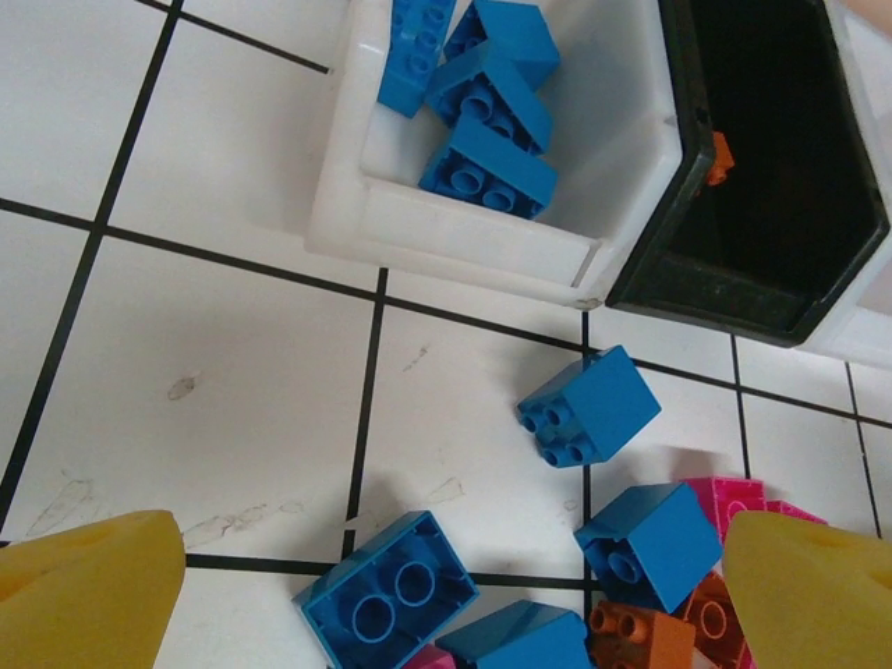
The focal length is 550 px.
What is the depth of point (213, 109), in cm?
21.3
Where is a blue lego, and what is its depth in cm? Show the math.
Location: (651, 544)
Edge pixels: (622, 493), (682, 602)
Size in the image = √((682 - 622)² + (602 - 493)²) = 124 px
Physical size ≈ 4.7 cm
Distance from the camera = focal length × physical size / size in the image = 550 × 4.7 / 124 = 20.8 cm
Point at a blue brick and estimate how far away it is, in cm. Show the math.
Location: (600, 403)
Edge pixels: (538, 443), (642, 379)
Size in the image = √((642 - 538)² + (443 - 379)²) = 122 px
Physical size ≈ 4.9 cm
Distance from the camera = focal length × physical size / size in the image = 550 × 4.9 / 122 = 22.1 cm
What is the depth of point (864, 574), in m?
0.07
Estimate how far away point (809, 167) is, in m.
0.27
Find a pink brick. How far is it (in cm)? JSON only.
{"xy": [722, 498], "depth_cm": 23.6}
